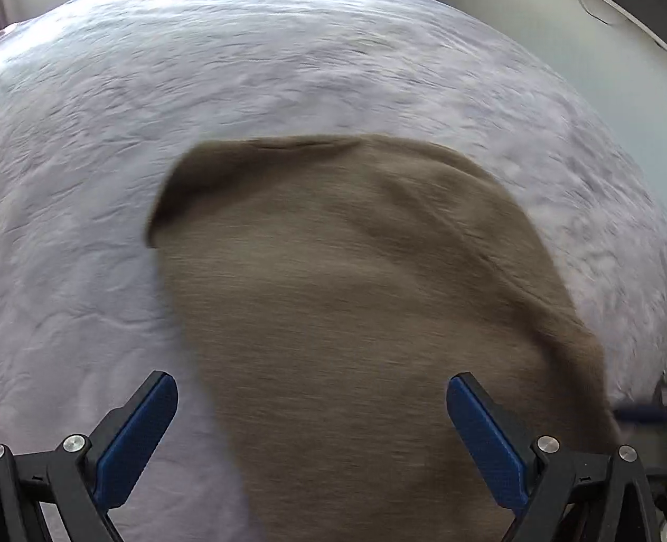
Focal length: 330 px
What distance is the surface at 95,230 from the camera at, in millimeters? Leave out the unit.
178
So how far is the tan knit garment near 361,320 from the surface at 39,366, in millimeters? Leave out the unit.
192
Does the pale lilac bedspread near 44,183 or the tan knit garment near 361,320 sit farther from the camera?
pale lilac bedspread
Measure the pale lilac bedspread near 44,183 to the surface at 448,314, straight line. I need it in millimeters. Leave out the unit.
308
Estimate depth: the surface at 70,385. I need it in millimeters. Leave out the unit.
134
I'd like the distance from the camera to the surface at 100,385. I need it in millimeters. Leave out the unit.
139
